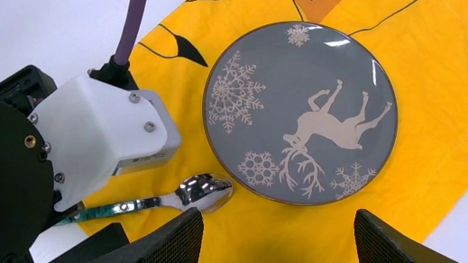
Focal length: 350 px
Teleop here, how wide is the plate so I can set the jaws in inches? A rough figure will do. 8 inches
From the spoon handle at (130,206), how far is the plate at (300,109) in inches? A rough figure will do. 8 inches
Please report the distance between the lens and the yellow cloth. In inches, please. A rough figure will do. 17 inches
